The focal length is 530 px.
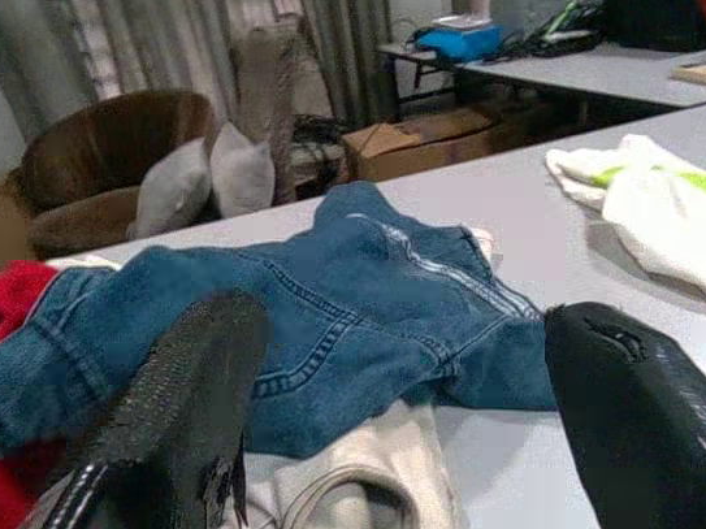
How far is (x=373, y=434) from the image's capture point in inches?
9.46

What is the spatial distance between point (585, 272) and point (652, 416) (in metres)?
0.40

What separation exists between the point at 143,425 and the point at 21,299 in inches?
8.83

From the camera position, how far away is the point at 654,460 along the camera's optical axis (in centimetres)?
6.6

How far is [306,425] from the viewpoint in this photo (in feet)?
0.76

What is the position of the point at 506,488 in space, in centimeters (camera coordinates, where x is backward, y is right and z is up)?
(-26.5, 7.9, -11.5)

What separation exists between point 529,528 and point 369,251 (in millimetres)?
212

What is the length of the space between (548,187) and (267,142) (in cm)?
85.5

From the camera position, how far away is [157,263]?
206 mm

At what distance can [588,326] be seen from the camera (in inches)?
3.32

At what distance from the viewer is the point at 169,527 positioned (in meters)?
0.06

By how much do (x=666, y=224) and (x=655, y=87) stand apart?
60.6 centimetres

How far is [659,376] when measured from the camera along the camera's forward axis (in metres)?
0.07

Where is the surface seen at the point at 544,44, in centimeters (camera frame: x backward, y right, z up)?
(-131.1, 47.5, 54.5)

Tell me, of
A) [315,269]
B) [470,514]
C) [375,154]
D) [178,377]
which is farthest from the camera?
[375,154]

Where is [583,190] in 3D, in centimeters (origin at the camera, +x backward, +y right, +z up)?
(-56.2, 24.7, 7.9)

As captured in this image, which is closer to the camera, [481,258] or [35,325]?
[35,325]

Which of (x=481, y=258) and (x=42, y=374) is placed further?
(x=481, y=258)

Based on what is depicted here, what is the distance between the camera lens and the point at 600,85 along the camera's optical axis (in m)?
0.97

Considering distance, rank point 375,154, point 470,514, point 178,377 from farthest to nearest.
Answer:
point 375,154, point 470,514, point 178,377

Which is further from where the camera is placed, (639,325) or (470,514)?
(470,514)

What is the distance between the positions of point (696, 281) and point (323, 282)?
0.891 ft

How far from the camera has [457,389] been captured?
1.003 feet
